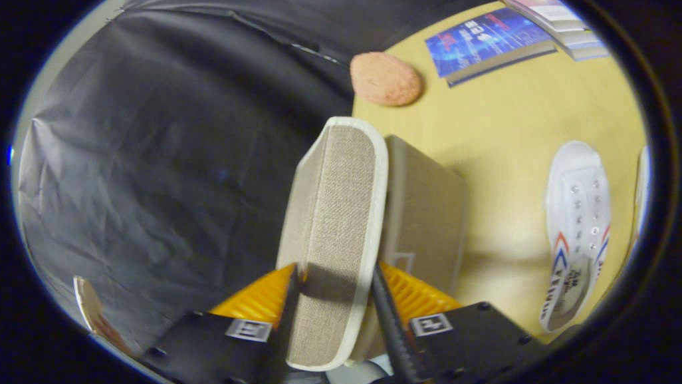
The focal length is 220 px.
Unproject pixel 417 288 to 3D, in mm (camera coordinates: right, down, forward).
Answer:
(41, 59, 101)

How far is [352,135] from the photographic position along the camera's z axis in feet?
0.457

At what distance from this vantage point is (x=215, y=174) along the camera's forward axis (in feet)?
1.860

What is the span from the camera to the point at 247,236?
2.032 ft

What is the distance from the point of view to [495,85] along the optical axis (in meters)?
0.203

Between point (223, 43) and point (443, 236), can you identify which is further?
point (223, 43)

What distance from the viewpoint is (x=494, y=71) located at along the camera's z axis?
0.652 feet

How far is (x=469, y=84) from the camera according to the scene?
9.40 inches

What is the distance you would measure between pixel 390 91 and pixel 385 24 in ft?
1.464

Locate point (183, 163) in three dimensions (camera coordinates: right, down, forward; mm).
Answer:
(-458, -90, 508)

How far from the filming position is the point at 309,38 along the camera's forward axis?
575mm

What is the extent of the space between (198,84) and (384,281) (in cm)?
77.5

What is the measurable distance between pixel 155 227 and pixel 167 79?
536 millimetres

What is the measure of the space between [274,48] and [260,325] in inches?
34.08

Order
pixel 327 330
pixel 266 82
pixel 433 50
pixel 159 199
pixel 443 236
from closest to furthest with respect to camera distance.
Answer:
pixel 327 330
pixel 443 236
pixel 433 50
pixel 159 199
pixel 266 82

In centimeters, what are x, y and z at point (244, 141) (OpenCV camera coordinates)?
(-30.2, -17.9, 61.7)

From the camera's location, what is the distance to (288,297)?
0.320ft

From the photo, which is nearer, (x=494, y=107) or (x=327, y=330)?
(x=327, y=330)

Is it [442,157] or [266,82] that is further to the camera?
[266,82]

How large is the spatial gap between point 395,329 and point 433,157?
0.911 feet

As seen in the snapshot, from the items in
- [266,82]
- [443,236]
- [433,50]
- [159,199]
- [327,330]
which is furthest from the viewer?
[266,82]

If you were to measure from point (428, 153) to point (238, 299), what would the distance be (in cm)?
30.7

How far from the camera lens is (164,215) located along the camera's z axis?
46.8 centimetres
